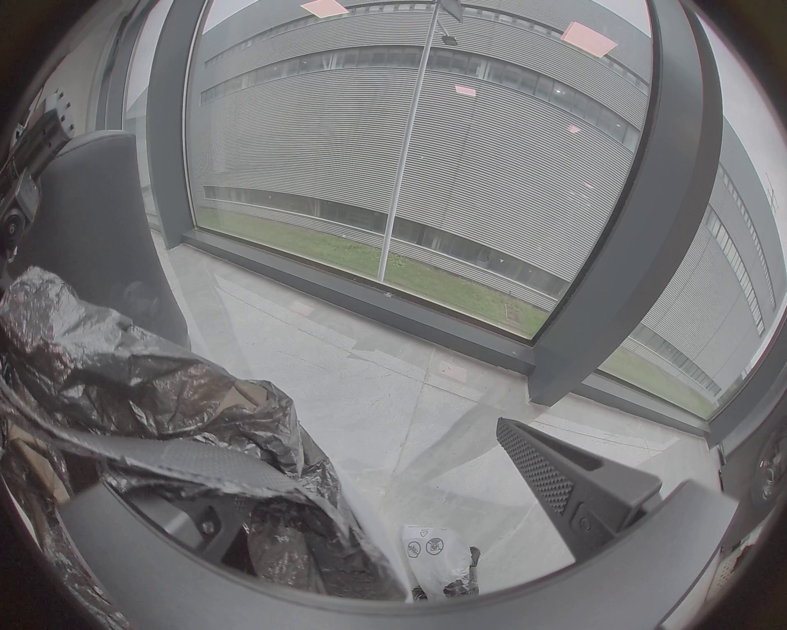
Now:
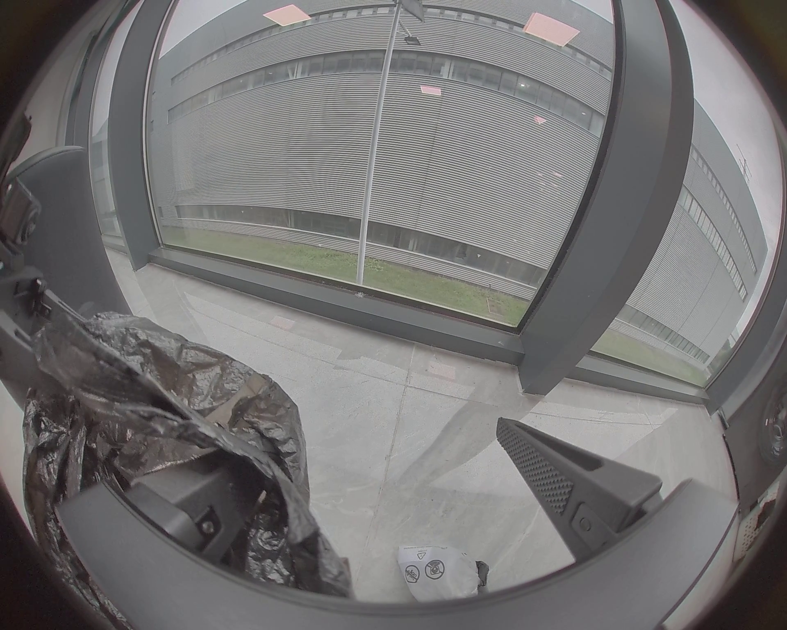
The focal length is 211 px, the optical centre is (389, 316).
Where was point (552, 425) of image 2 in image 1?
[555, 432]
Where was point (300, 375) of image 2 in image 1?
[325, 364]
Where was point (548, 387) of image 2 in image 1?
[554, 399]
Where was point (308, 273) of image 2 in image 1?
[335, 265]
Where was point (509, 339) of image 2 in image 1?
[522, 350]
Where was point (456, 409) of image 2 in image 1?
[467, 407]
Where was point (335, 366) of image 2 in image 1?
[358, 358]
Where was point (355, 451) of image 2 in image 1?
[373, 438]
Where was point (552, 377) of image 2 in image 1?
[558, 391]
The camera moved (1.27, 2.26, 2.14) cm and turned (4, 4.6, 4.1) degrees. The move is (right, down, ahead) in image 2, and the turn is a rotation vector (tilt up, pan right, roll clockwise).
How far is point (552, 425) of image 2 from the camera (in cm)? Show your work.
Match in image 1: (555, 432)
Lens distortion: too large to triangulate
Depth by eye ≈ 30.4 cm
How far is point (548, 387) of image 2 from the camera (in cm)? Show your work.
Match in image 1: (554, 399)
Lens distortion: too large to triangulate
Depth by eye ≈ 33.1 cm
